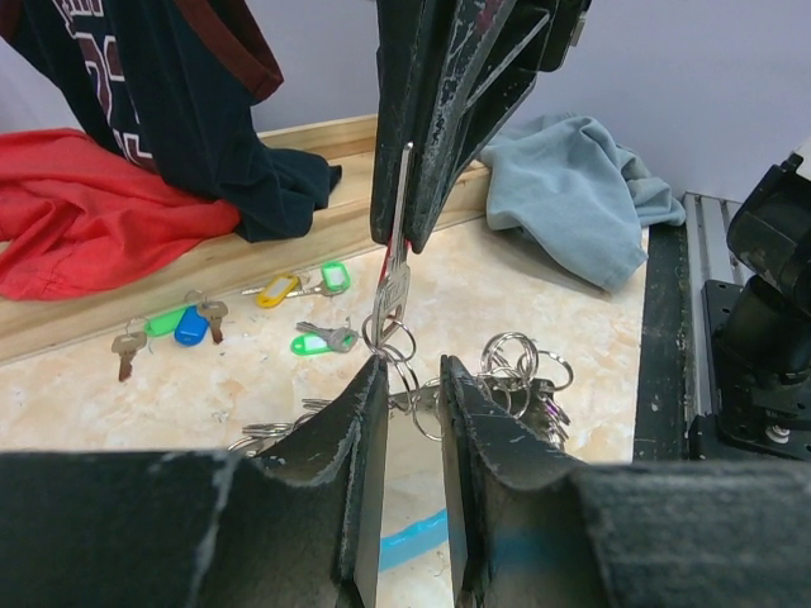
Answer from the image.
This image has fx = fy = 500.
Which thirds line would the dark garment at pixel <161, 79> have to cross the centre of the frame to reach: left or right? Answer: right
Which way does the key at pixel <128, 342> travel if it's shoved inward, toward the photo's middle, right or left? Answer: right
